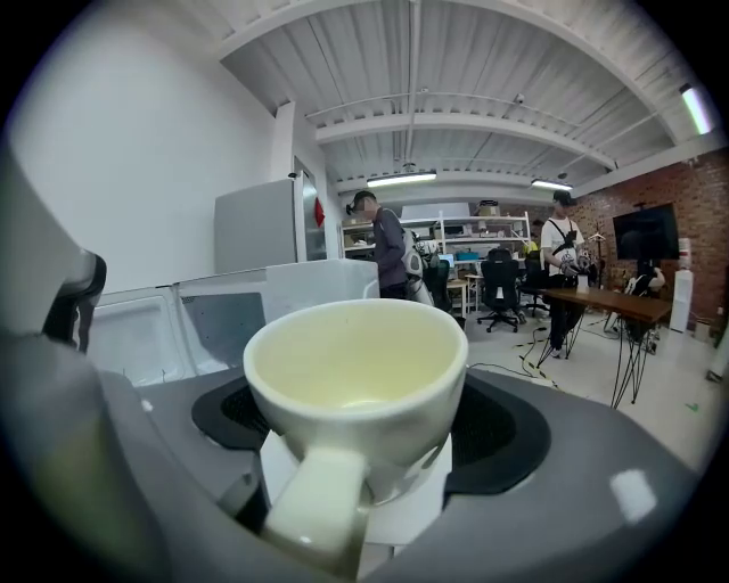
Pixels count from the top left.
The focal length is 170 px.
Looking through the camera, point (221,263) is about 74 centimeters away.
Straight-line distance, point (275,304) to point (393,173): 365 centimeters.
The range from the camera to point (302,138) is 142 centimeters.
